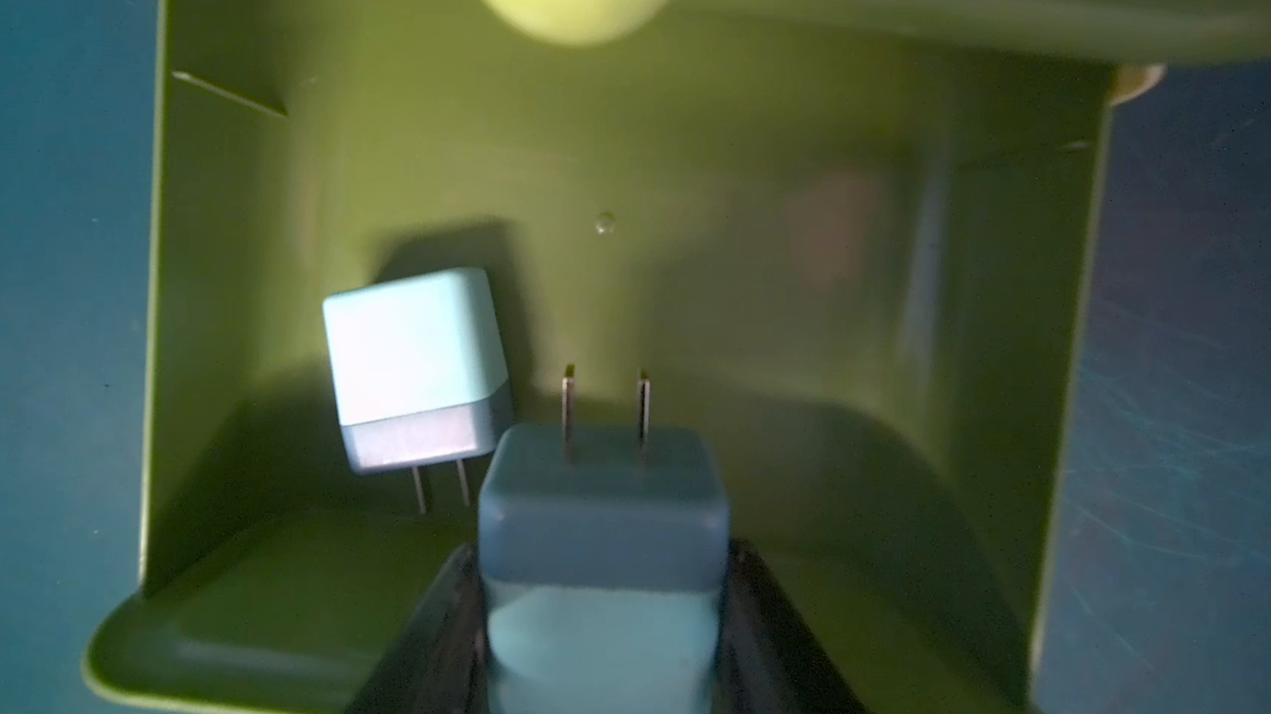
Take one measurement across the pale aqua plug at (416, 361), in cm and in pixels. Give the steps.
Real size ≈ 4.4 cm
Edges: (400, 280), (436, 463)
Size in the image = √((436 - 400)² + (463 - 280)²) = 187 px
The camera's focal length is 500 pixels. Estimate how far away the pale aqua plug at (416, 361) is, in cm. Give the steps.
Distance = focal length × real size / size in the image = 500 × 4.4 / 187 = 11.8 cm
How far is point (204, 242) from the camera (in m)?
0.12
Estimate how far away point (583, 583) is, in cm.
7.7
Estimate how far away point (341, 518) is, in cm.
15.1
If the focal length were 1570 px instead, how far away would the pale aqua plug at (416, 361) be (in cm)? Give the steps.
Distance = focal length × real size / size in the image = 1570 × 4.4 / 187 = 36.9 cm
